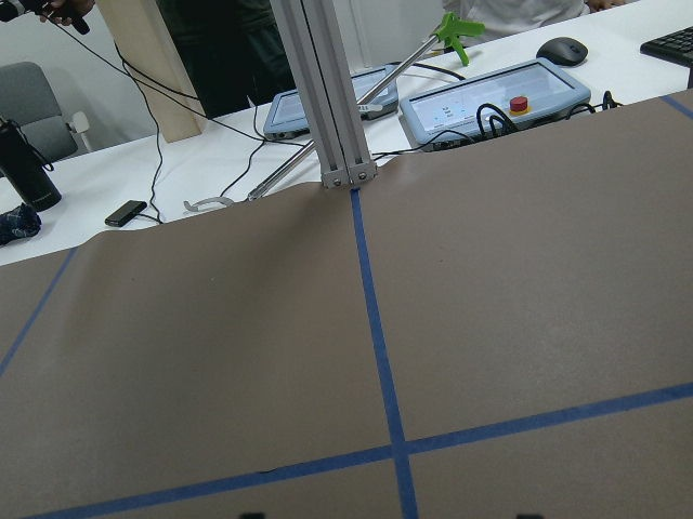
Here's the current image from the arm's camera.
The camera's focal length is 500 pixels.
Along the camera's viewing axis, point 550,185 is 54cm out.
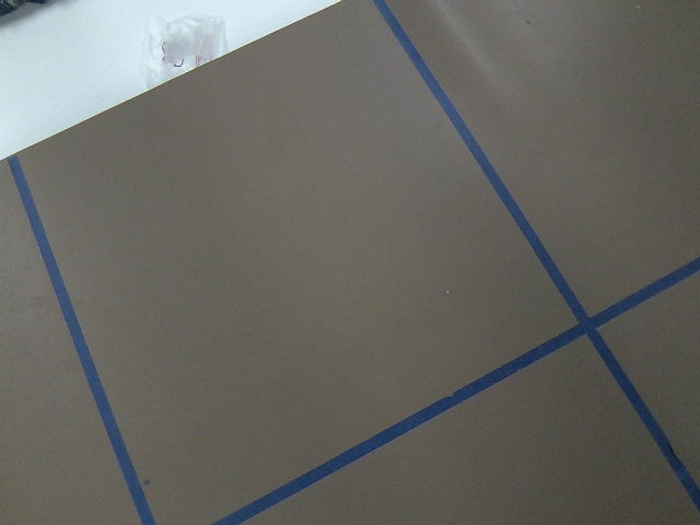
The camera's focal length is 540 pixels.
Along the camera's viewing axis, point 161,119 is 52cm out.
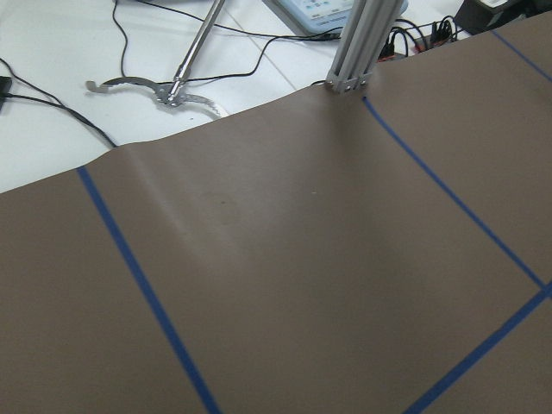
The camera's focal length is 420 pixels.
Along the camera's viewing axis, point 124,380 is 32cm out.
